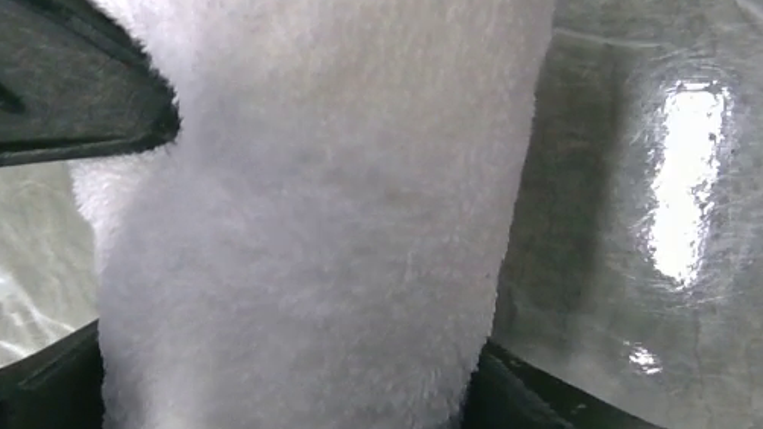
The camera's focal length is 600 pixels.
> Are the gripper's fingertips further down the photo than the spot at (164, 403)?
No.
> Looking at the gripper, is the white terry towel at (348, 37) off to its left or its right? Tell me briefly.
To grasp the white terry towel at (348, 37), the jaws have to slide right.
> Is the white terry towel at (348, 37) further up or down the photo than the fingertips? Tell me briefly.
The white terry towel at (348, 37) is further up in the photo.
